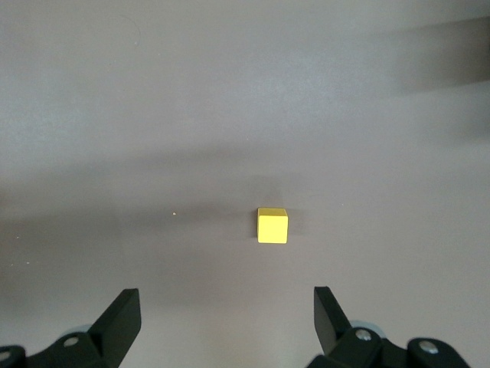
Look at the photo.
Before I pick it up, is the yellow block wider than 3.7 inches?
No.

